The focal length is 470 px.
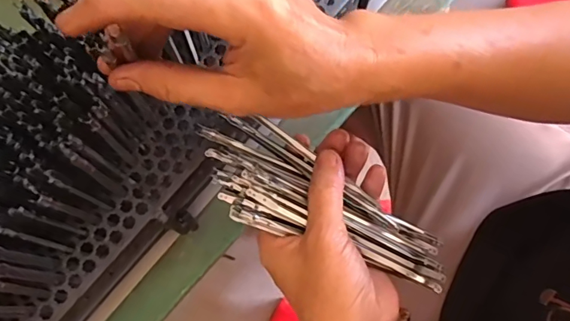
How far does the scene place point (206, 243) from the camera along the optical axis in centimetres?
38.3

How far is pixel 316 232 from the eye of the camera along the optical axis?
26.2cm

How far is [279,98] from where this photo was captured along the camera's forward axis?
223mm

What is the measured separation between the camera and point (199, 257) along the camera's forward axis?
1.240 ft

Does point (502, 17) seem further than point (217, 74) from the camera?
Yes

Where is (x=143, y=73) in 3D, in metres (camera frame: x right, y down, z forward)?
(-0.066, -0.041, 0.219)

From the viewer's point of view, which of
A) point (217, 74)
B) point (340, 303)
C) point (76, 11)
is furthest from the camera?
point (340, 303)

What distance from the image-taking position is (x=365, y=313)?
0.827ft

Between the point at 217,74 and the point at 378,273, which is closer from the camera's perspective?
the point at 217,74

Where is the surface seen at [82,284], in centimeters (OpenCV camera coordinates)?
(-12.5, 7.7, 28.8)

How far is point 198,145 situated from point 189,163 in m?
0.014

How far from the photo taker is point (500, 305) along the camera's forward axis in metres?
0.417

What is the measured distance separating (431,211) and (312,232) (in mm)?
226

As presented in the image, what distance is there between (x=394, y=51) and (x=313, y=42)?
5.3 centimetres

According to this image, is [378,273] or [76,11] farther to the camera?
[378,273]

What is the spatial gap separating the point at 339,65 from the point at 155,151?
0.484ft

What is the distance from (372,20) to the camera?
0.251 meters

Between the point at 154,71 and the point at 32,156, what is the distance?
0.271 feet

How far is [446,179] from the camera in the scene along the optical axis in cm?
45.5

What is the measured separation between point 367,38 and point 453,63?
4.8 centimetres

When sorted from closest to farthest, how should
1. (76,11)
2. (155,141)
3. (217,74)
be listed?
(76,11), (217,74), (155,141)

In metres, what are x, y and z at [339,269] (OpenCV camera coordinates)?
(0.029, 0.059, 0.253)

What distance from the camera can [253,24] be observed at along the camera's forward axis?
18.9 cm
